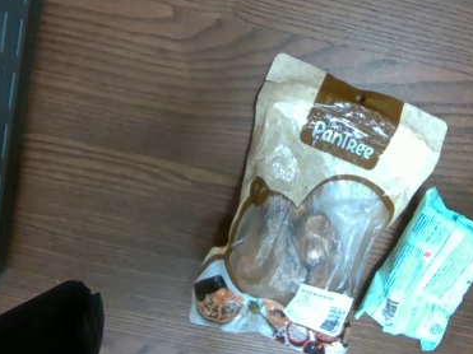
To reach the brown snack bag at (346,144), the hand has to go right.
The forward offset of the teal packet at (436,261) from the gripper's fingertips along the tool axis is 19.8 cm.
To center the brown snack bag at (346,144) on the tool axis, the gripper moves 4.1 cm right and 6.4 cm down.
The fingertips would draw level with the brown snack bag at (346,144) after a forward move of 23.8 cm.
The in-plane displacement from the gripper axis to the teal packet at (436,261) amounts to 11.6 cm right and 15.2 cm down.
